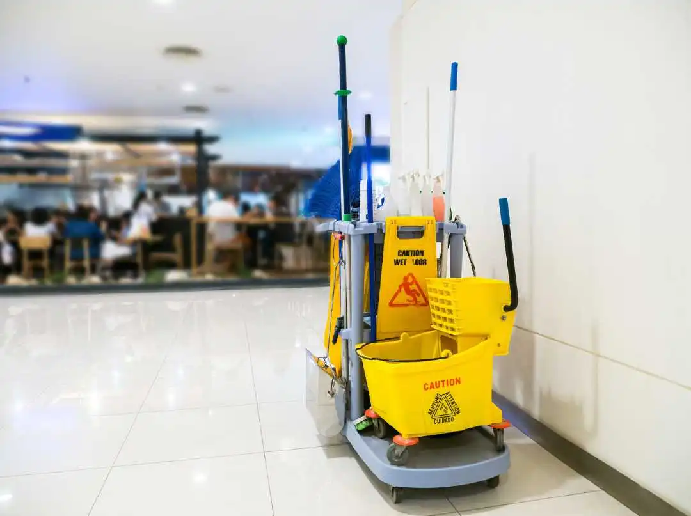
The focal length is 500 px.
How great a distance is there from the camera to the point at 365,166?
2.13 m

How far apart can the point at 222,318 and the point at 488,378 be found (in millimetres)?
3889

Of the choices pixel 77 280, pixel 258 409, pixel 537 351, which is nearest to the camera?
pixel 537 351

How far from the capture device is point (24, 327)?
478cm

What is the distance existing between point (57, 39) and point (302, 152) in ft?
15.8

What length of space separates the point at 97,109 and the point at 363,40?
5.06 metres

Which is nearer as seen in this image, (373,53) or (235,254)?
(373,53)

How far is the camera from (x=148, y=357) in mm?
3547

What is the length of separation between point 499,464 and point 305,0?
4026 mm

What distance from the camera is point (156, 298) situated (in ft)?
22.3

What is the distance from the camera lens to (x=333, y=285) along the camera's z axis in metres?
2.18

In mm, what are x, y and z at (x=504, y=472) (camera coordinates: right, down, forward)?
(537, 724, 1679)

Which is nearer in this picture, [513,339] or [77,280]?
[513,339]

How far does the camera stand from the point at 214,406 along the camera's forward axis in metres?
2.55

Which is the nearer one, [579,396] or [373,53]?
[579,396]

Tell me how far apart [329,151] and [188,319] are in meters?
5.51

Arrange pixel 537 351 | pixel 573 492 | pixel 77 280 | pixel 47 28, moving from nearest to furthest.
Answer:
pixel 573 492
pixel 537 351
pixel 47 28
pixel 77 280

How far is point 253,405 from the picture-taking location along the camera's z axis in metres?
2.56

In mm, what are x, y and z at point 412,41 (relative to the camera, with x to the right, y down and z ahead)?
(462, -1499, 3434)

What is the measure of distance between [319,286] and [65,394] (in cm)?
564

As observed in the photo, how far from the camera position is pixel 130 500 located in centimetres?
166

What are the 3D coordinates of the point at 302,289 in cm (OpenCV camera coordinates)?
(-67, 50, 773)

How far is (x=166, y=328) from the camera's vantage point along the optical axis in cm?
459
